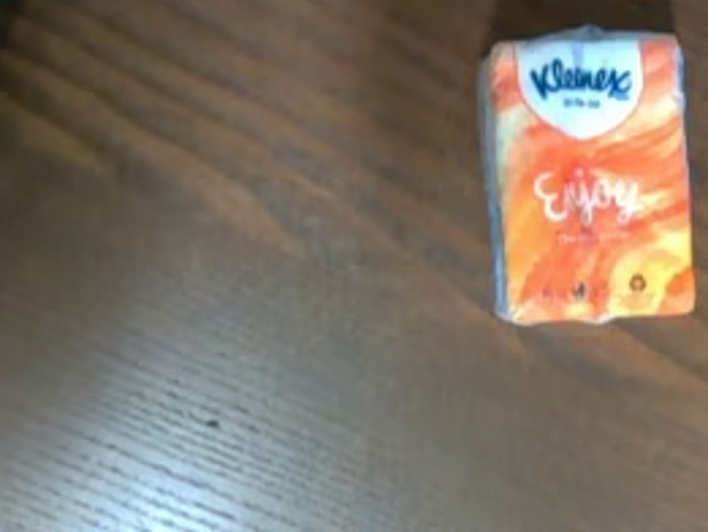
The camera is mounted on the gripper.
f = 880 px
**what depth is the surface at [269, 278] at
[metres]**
0.259

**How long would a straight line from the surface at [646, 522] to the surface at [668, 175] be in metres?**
0.107

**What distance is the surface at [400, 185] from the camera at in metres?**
0.257

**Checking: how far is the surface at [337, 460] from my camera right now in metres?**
0.260

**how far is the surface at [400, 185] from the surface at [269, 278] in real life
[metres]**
0.046

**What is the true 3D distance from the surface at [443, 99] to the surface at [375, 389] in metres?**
0.087

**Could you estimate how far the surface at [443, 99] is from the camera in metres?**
0.256

